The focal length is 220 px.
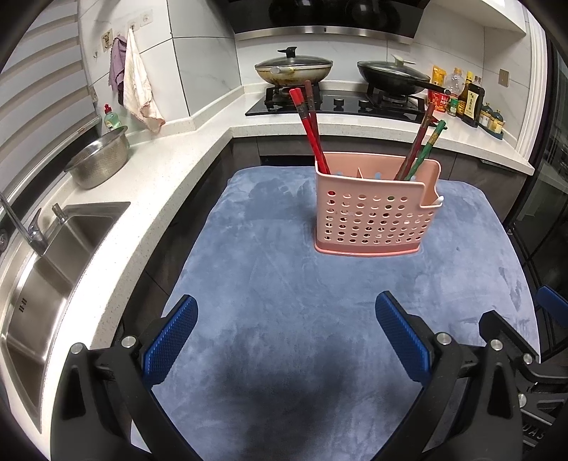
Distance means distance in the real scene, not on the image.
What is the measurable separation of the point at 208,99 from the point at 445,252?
90.0cm

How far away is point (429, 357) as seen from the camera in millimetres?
54

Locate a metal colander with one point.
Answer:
(99, 159)

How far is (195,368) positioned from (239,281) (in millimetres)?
149

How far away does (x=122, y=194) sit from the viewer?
0.425 m

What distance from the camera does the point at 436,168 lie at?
25.6cm

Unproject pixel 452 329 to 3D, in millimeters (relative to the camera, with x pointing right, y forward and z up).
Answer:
(245, 224, -146)

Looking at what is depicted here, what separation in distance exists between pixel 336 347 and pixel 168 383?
0.235 meters

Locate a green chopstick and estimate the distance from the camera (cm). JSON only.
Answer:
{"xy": [427, 148], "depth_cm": 22.0}

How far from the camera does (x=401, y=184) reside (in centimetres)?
22.4

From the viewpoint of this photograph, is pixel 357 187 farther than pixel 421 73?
No

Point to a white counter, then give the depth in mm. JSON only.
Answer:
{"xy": [149, 184], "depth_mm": 433}

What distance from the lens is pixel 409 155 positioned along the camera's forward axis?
24.8 centimetres

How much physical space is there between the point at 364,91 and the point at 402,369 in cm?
117.1

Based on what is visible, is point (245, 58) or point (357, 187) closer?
point (357, 187)

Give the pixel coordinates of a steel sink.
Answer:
(46,276)

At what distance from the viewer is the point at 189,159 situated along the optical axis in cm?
49.1

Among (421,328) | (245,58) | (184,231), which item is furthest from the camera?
(245,58)

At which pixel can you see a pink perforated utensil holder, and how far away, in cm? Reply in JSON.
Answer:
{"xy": [376, 212], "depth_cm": 26.4}

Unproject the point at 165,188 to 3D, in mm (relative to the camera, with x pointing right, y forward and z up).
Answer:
(-255, 413, 90)

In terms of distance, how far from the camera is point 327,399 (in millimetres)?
197

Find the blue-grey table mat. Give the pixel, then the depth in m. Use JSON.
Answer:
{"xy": [284, 283], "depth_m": 0.313}

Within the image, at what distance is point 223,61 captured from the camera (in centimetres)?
75.8
